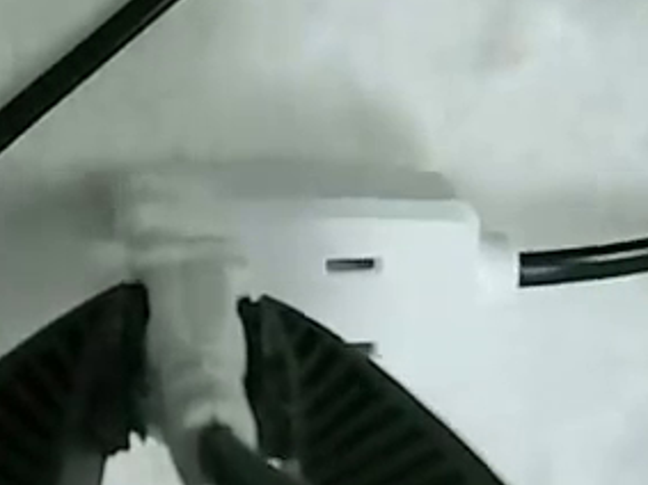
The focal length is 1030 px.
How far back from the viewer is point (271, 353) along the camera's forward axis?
12.3 cm

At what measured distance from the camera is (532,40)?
0.596ft

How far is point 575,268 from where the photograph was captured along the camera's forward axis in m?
0.18

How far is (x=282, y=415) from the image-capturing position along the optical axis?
0.11 metres

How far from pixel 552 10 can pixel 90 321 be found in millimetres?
102

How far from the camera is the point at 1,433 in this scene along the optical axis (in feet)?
0.34

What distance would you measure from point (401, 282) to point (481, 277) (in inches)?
0.57

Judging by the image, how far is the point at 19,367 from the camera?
0.12 m

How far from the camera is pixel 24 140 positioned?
0.17 meters

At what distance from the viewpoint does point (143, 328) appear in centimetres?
13.1

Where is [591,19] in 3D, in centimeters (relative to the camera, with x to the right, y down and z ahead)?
(4.7, -3.9, 18.3)

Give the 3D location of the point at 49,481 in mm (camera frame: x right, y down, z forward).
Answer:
(-26, 23, 99)

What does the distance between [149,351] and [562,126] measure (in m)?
0.09

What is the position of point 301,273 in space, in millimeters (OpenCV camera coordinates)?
(-4, 5, 167)

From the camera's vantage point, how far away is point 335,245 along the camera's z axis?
16.7 cm
